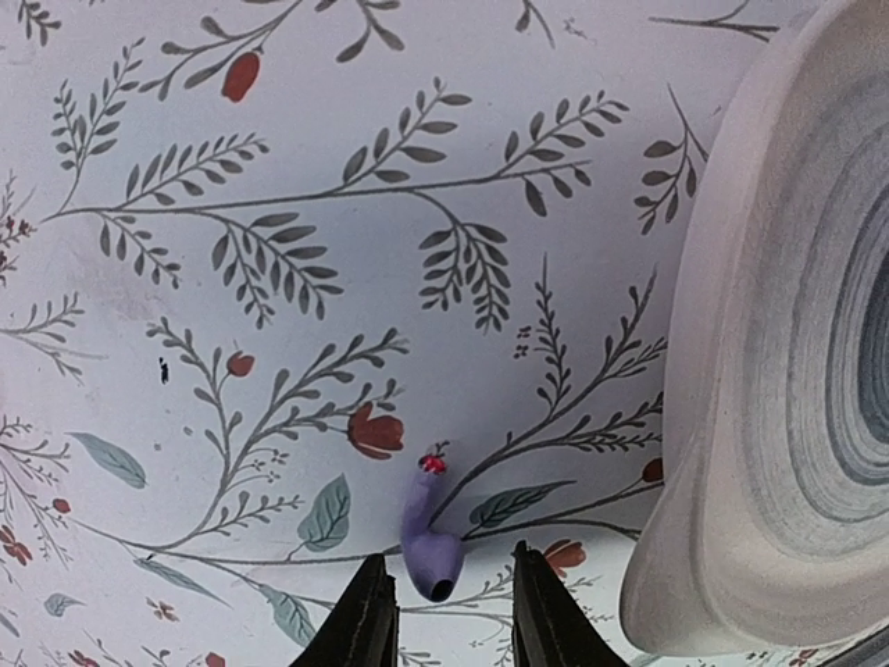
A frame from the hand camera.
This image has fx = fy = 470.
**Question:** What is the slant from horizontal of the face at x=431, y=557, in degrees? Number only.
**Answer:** 11

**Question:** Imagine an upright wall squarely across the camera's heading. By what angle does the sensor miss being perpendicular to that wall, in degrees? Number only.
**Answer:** 13

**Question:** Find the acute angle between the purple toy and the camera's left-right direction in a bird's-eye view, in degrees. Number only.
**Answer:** 82

